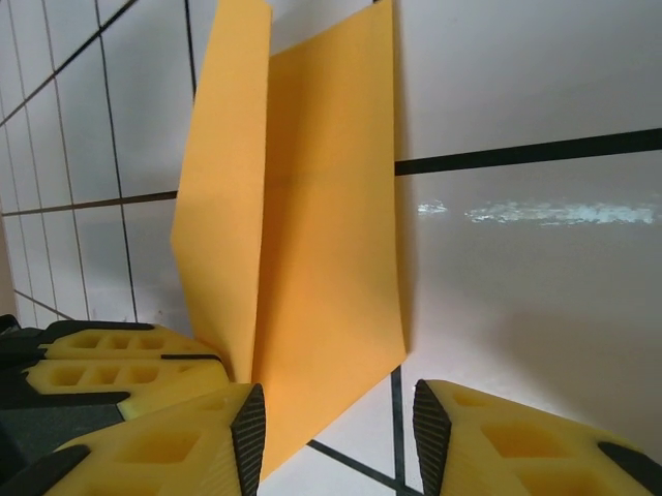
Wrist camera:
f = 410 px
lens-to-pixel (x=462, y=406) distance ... 76 mm.
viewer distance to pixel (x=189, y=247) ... 159 mm.
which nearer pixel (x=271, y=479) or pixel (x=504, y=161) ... Pixel (x=504, y=161).
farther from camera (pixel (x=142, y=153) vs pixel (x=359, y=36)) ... Pixel (x=142, y=153).
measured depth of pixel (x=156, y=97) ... 203 mm.
